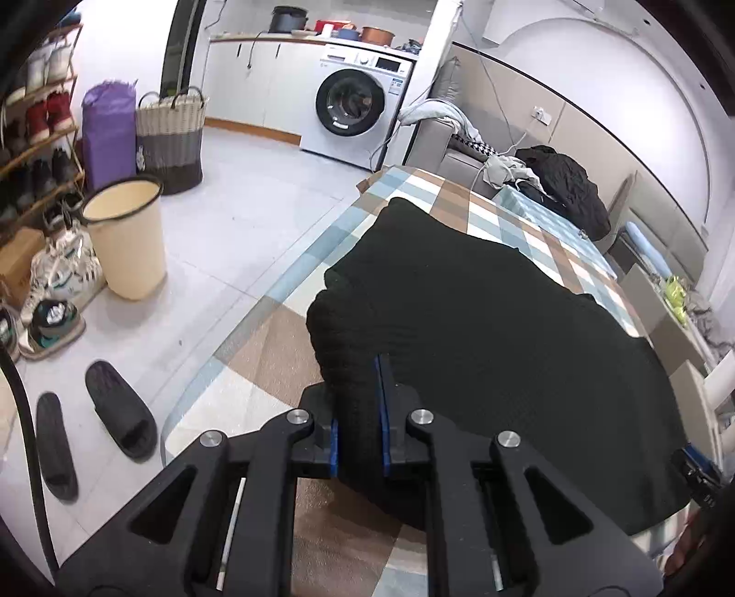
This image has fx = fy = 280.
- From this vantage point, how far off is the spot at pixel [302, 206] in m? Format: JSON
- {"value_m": 1.46}
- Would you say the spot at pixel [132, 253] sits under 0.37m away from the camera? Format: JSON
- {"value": false}
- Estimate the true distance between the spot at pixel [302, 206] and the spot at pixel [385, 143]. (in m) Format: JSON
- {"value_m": 1.00}
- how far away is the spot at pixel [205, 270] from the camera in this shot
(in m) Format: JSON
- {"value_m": 0.94}
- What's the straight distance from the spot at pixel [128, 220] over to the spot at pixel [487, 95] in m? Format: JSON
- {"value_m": 2.80}
